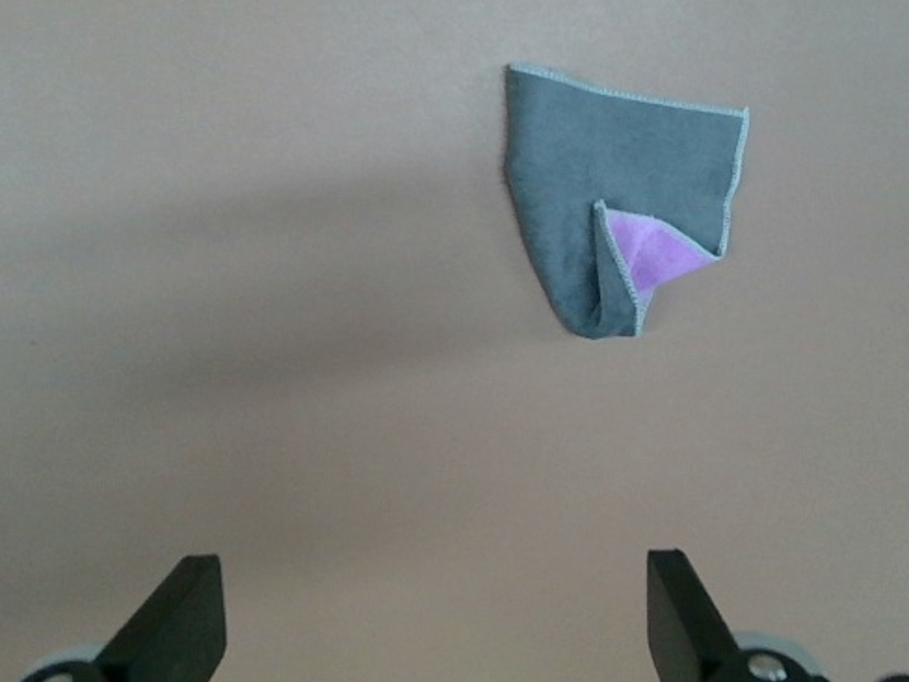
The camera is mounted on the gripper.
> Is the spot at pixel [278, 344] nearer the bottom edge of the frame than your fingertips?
No.
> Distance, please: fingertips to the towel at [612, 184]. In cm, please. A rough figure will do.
40 cm.
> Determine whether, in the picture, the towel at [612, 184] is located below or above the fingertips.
Above.
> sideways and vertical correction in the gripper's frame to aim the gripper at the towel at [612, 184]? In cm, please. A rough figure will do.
Right: 11 cm and up: 10 cm.
